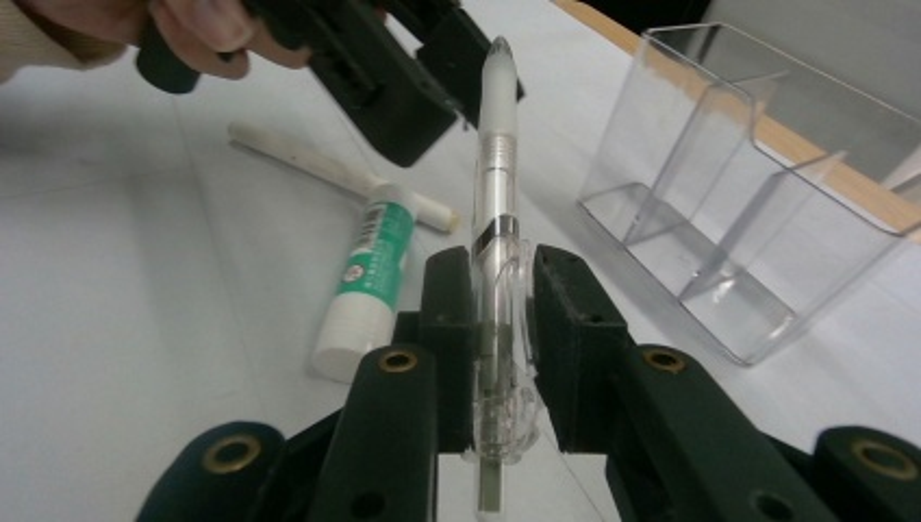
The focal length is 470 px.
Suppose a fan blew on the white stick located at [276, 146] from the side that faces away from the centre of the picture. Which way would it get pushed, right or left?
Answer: right
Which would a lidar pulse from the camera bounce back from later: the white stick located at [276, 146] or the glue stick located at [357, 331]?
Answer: the white stick
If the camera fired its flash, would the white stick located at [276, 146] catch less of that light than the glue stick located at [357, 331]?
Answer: yes
